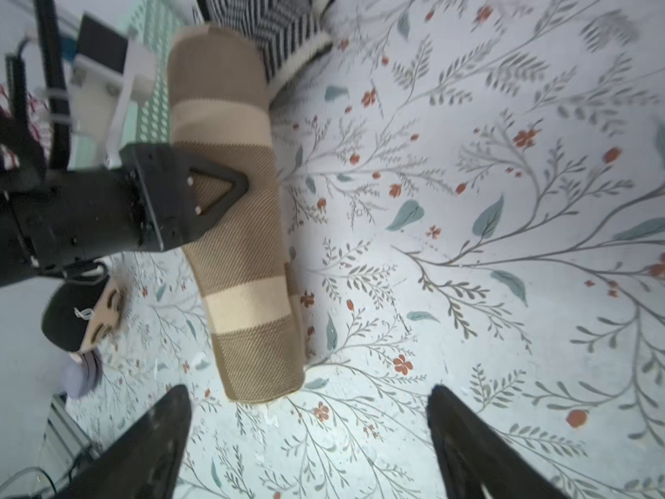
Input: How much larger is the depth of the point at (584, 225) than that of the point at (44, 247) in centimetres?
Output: Estimated 5.6 cm.
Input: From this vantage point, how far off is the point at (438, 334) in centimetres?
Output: The depth is 22.1 cm.
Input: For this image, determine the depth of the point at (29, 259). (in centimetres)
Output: About 13.4 cm from the camera.
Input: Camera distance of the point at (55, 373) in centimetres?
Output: About 58.3 cm from the camera.
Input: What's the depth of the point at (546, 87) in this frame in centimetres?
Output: That's 21.4 cm.
